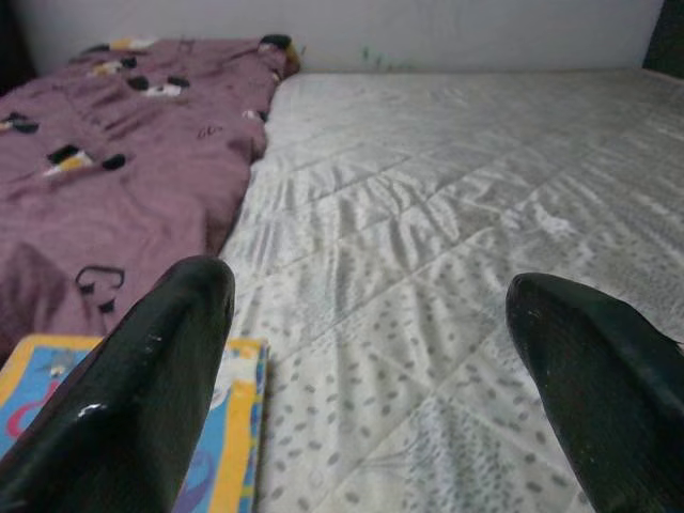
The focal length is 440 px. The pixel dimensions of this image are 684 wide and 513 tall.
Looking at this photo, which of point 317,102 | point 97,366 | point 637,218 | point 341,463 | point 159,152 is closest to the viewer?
point 97,366

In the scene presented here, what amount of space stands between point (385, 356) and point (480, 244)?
197 millimetres

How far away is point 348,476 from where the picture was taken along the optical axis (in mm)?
251

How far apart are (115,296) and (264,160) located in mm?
367

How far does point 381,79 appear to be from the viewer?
117.1 cm

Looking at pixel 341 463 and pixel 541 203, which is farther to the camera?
pixel 541 203

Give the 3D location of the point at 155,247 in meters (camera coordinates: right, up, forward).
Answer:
(-0.178, 0.009, 0.409)

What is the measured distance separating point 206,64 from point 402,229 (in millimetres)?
856

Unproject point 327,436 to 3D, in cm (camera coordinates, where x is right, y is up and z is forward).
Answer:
(-1.1, -11.3, 27.3)

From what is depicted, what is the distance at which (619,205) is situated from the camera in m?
0.543

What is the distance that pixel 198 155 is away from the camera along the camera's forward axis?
0.613 metres

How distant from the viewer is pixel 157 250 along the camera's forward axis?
1.323 feet

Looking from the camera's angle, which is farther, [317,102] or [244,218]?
[317,102]

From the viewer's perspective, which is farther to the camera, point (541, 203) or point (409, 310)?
point (541, 203)

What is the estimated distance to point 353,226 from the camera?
1.635 feet

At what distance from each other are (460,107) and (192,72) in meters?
0.635

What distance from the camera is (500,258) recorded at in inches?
17.29

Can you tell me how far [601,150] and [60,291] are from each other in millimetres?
775

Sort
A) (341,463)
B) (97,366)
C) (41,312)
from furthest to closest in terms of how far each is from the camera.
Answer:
(41,312)
(341,463)
(97,366)

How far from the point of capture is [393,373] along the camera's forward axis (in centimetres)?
31.4

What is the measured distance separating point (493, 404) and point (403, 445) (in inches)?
2.73

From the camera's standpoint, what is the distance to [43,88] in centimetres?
93.3

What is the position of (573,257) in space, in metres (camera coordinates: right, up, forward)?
(0.233, -0.001, 0.441)
